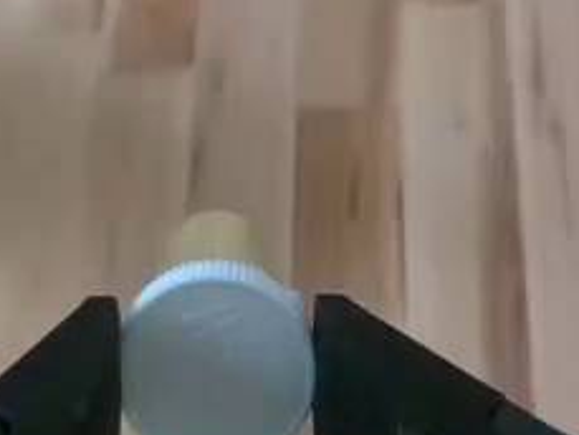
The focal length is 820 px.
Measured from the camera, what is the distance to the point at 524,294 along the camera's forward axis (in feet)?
1.07

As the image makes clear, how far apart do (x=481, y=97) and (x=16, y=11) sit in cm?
20.8

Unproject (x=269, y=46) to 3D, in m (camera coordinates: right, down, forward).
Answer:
(-0.010, -0.074, 0.357)

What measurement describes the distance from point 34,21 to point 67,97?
43 millimetres

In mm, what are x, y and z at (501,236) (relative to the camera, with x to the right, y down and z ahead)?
(79, 7, 333)

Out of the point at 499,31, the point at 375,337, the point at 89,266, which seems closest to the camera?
the point at 375,337

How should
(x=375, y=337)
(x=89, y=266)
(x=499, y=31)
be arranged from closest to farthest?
(x=375, y=337) < (x=89, y=266) < (x=499, y=31)

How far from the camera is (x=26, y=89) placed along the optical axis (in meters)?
0.35

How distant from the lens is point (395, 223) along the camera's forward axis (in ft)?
1.10

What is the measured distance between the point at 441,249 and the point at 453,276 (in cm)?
1.2

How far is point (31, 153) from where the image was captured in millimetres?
344

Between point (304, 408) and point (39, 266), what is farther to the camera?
point (39, 266)

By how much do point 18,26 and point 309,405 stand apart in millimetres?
309

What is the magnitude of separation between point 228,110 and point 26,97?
91 mm

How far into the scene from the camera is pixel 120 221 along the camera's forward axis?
335 mm

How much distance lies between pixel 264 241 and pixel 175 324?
0.23 metres

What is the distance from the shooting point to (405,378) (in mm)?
84

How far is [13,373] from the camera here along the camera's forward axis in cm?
7.8

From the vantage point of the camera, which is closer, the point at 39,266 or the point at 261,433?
the point at 261,433

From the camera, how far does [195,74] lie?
0.35 m

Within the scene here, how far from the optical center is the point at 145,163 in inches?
13.47

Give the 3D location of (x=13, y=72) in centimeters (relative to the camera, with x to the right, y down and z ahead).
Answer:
(-12.5, -6.6, 35.5)

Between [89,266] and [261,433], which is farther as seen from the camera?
[89,266]
